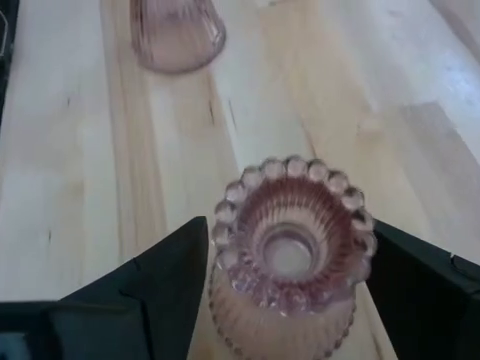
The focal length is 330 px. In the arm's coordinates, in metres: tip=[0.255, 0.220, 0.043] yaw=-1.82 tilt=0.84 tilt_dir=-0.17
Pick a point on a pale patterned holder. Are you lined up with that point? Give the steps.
Pale patterned holder: at (178, 34)
Spot straight below the gripper: (289, 233)
Error right in the image: about -0.066 m
Error up in the image: about 0.144 m
Image right, in the arm's axes = (cos(yaw), sin(yaw)) = (cos(-1.82), sin(-1.82)) = (-0.247, -0.969)
Image up, in the arm's axes = (-sin(yaw), cos(yaw)) = (0.969, -0.247)
Move = error right * image right + error up * image up = -0.066 * (-0.247, -0.969) + 0.144 * (0.969, -0.247) = (0.156, 0.028) m
Target = tip + move = (0.255, 0.220) + (0.156, 0.028) = (0.411, 0.248) m
Length of the move = sqrt(0.156^2 + 0.028^2) = 0.158 m
Lined up (within 0.02 m)? 0.158 >= 0.02, so no
